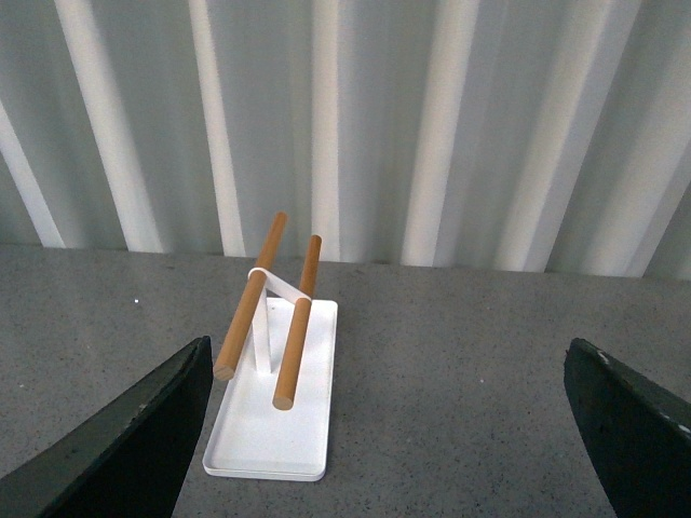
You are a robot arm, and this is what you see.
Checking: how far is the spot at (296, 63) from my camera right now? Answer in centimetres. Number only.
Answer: 56.5
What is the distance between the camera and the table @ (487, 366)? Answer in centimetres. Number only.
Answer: 50.3
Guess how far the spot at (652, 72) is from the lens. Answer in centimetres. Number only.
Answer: 54.5
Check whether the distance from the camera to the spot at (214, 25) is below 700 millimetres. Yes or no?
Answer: yes
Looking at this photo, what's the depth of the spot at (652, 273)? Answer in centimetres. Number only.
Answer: 71.4
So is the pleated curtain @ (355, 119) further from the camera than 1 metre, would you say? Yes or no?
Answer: no
